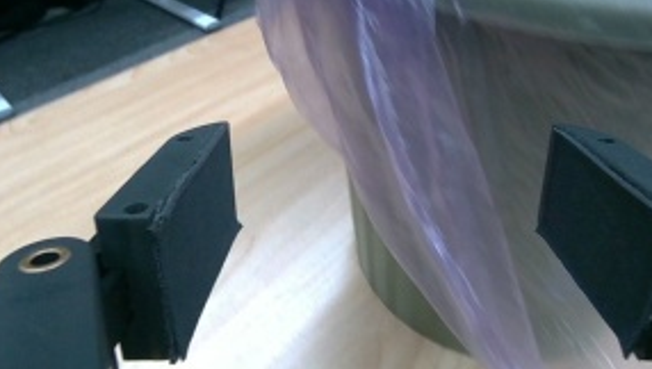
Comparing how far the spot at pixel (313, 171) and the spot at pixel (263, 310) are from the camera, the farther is the spot at pixel (313, 171).
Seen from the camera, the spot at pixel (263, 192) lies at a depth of 341 millimeters.
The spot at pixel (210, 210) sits 92 millimeters from the camera.
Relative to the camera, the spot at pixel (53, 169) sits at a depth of 365 millimeters.
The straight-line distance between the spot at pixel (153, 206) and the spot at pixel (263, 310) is 215 millimeters.
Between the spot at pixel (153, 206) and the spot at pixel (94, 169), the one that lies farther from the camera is the spot at pixel (94, 169).
